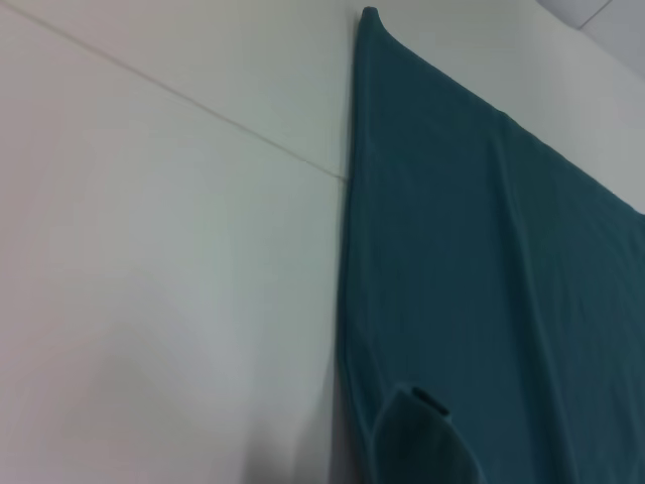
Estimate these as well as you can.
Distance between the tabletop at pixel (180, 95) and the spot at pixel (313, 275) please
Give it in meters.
0.132 m.

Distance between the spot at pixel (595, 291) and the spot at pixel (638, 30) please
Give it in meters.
0.624 m.

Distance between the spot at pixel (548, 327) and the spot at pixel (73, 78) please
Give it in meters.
0.357 m.

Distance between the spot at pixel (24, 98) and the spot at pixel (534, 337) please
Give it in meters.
0.344 m.

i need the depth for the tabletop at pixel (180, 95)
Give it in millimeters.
362 mm.

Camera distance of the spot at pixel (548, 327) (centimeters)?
45.5 cm.

